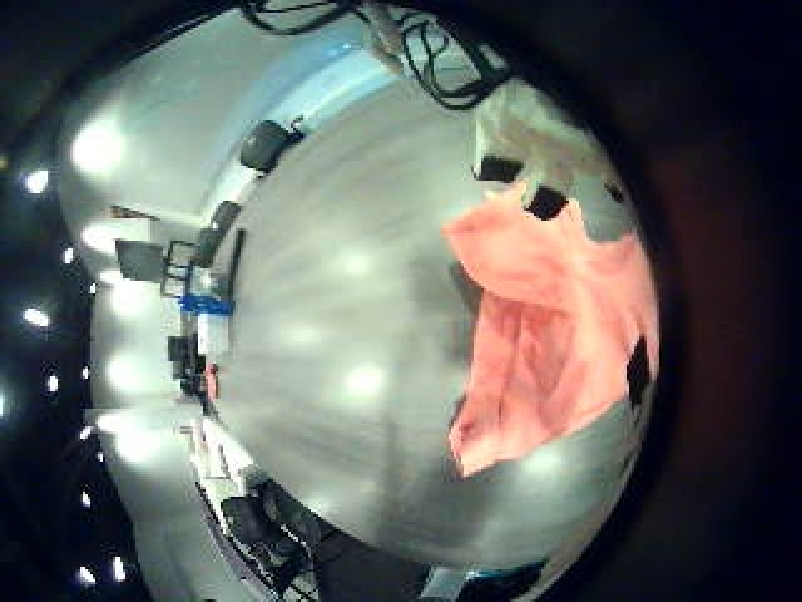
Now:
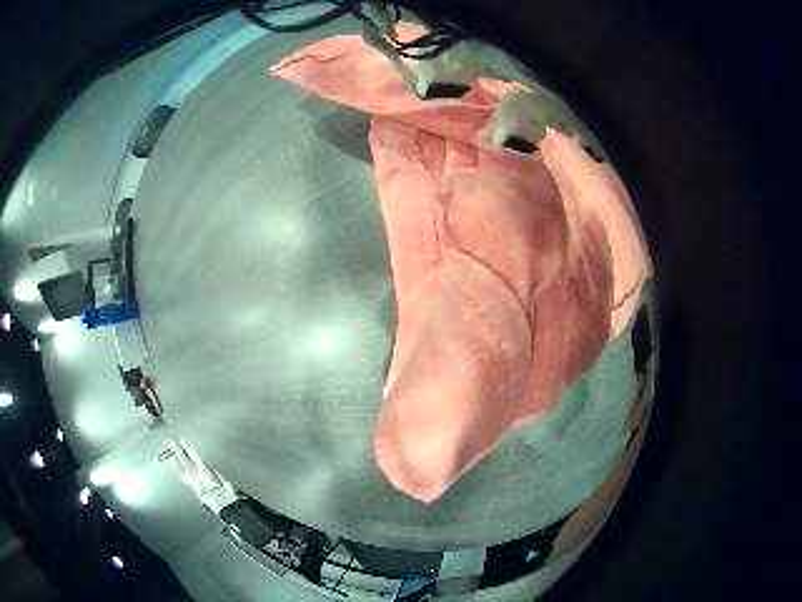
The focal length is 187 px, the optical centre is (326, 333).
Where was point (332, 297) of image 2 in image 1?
[435, 375]
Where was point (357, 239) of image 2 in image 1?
[457, 351]
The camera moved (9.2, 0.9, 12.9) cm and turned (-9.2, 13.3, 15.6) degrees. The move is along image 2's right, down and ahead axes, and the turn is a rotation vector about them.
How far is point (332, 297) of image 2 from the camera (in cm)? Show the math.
Match in image 1: (435, 375)
Lens distortion: too large to triangulate
Estimated depth ~ 13.2 cm
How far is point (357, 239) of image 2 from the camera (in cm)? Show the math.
Match in image 1: (457, 351)
Lens distortion: too large to triangulate
Estimated depth ~ 11.4 cm
